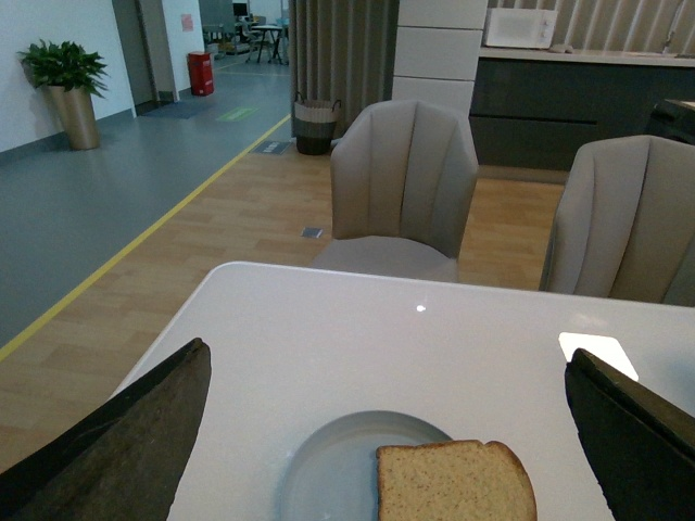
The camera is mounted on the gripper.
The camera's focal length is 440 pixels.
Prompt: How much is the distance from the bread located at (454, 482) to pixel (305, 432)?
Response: ~17.6 cm

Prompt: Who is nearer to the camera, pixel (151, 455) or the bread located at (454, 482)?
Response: Pixel (151, 455)

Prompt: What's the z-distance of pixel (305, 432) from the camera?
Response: ~49.3 cm

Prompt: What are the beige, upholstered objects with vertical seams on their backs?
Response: Two padded chairs

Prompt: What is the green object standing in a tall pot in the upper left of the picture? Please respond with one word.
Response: Plant

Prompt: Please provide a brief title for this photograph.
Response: Tabletop Scene in an Open Office

